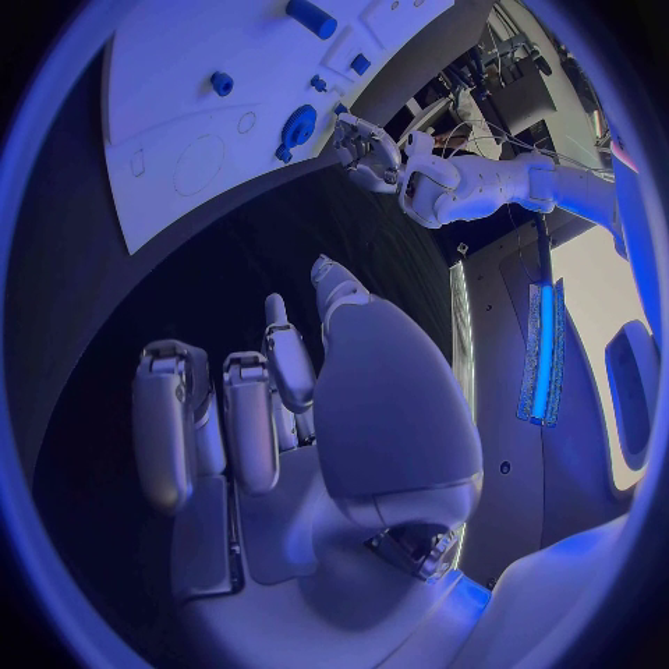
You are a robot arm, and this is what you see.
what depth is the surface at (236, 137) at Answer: The surface at (236, 137) sits about 14.9 cm away.
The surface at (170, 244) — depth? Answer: Roughly 19.3 cm from the viewpoint.
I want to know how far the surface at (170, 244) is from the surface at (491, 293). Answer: approx 260.0 cm
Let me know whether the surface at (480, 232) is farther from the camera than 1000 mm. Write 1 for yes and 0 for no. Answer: 1
